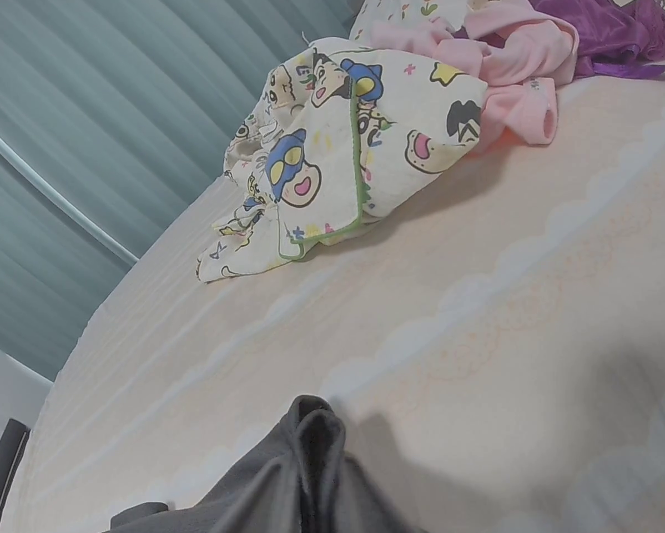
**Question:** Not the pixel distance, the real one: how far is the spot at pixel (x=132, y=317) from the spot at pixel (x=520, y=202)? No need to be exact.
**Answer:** 0.59 metres

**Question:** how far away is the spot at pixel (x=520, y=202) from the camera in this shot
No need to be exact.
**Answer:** 0.12 metres

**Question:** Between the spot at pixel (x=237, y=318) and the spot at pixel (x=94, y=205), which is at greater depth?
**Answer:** The spot at pixel (x=94, y=205)

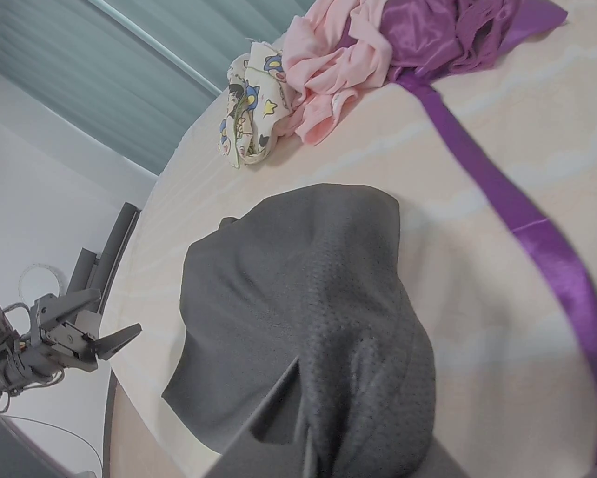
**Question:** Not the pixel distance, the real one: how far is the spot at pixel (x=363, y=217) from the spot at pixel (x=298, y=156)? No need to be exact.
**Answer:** 0.17 metres

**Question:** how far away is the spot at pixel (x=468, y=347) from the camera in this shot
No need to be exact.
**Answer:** 0.09 metres

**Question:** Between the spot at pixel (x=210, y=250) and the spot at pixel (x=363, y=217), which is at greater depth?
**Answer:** The spot at pixel (x=210, y=250)

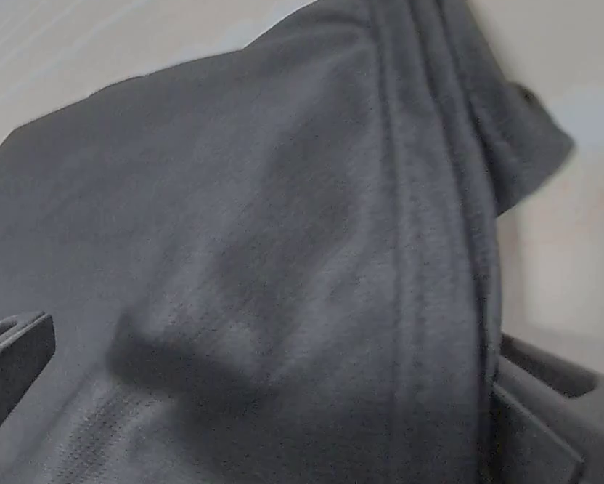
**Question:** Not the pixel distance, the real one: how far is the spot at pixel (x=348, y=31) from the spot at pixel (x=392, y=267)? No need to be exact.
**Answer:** 0.07 metres

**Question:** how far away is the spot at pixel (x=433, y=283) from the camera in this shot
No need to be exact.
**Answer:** 0.09 metres

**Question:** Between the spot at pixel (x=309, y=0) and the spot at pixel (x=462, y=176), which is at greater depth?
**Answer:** The spot at pixel (x=309, y=0)

